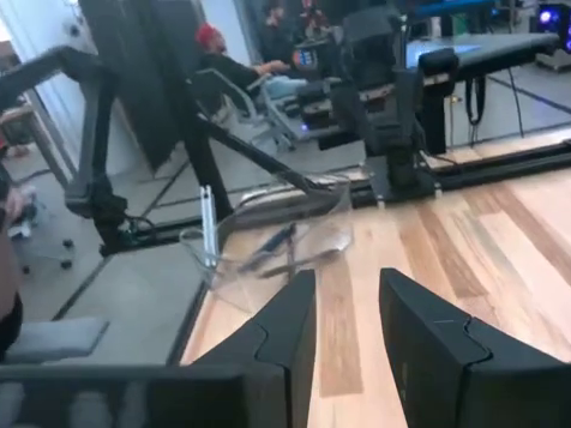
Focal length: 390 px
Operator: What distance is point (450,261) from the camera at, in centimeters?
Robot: 54.7 centimeters
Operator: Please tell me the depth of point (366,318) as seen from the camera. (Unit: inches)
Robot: 19.6 inches
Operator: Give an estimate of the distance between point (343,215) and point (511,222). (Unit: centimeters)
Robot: 26.6 centimeters
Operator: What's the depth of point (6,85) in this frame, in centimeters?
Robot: 66.1 centimeters
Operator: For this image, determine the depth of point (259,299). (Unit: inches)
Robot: 23.0 inches
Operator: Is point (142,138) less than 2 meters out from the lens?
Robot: no
